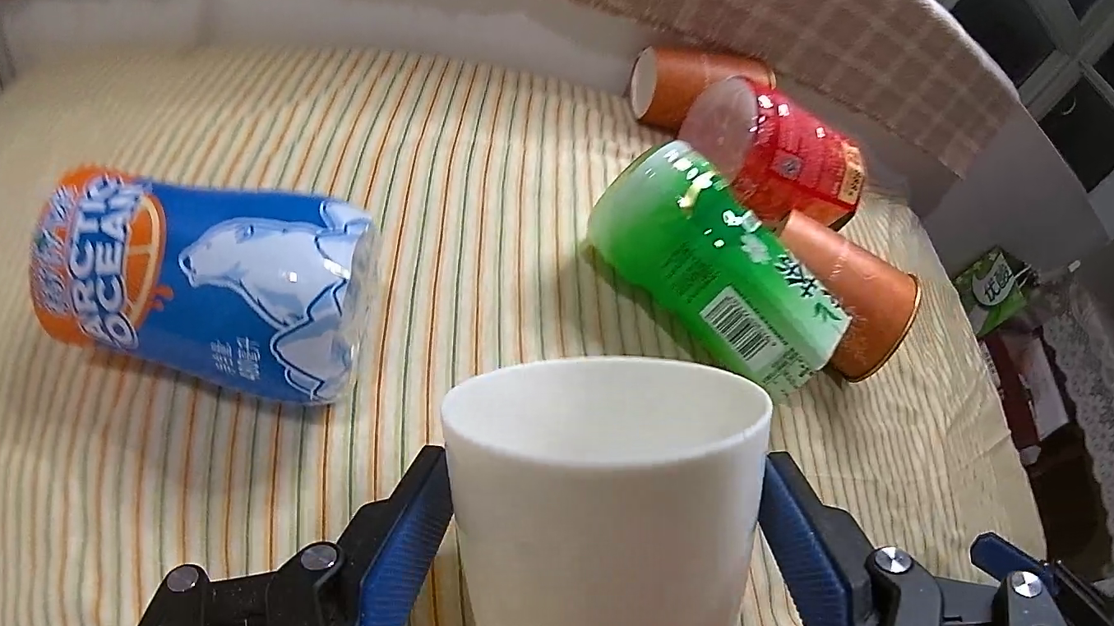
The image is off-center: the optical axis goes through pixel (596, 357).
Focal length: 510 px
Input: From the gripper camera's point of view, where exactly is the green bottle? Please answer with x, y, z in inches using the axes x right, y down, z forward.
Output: (1.1, -1.6, 7.9)
